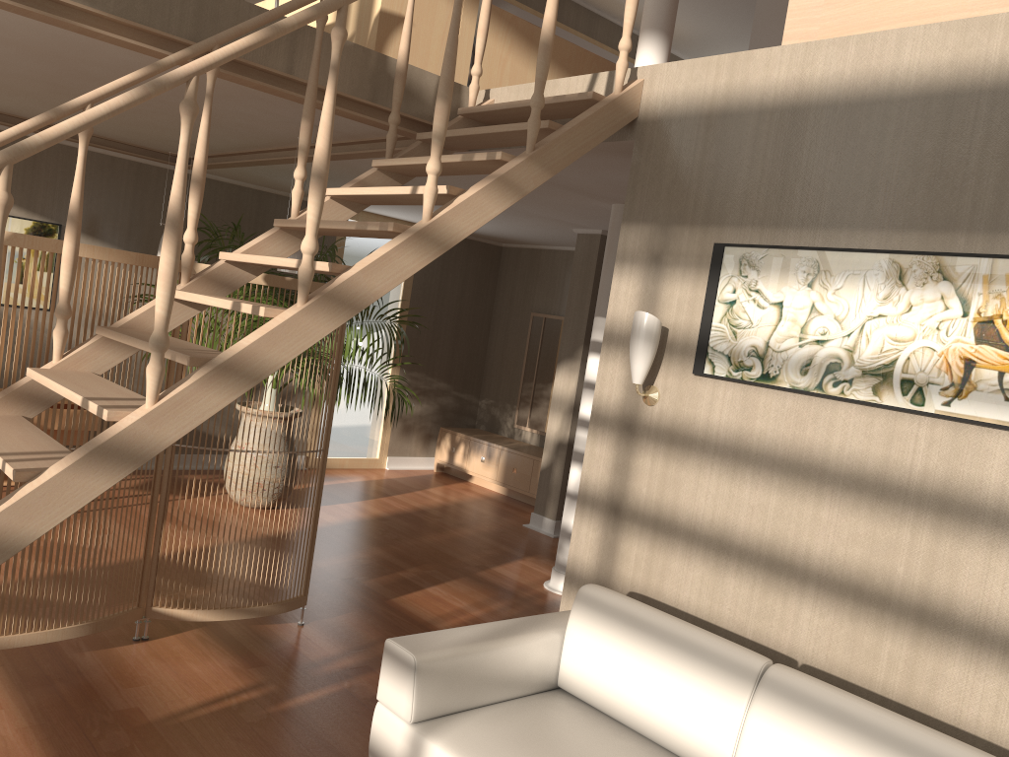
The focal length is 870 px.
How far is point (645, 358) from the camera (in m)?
3.28
